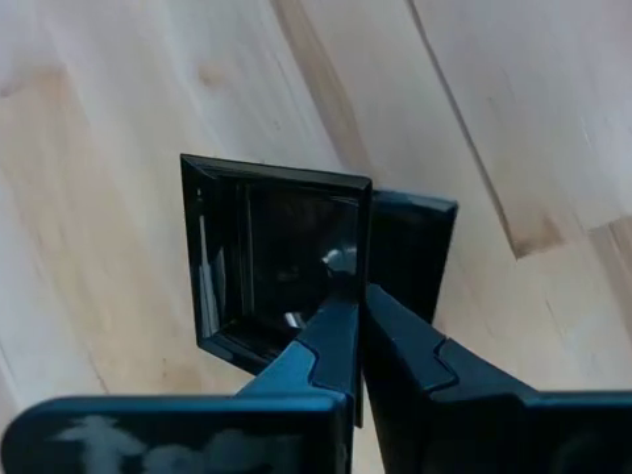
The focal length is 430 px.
**Question:** If I'm looking through this camera, how far away is point (x=512, y=57)? Roughly is fine. Answer in a sentence.
**Answer:** It's 0.14 m away.

**Question:** Is point (x=285, y=433) nearer the camera than point (x=79, y=167), or is it the reverse? Answer in a sentence.
**Answer:** The closer one is point (x=285, y=433).

**Question:** Can you tell how far point (x=606, y=186) is from the camera? Roughly is fine. Tell me briefly.
**Answer:** Approximately 0.14 m.

**Question:** Estimate depth: point (x=473, y=317). Roughly is fine. Tell me briefly.
**Answer:** Around 0.15 m.

**Question:** Looking at this photo, what's the depth of point (x=165, y=128)? Roughly is fine. Answer in a sentence.
**Answer:** The camera is 0.17 m from point (x=165, y=128).

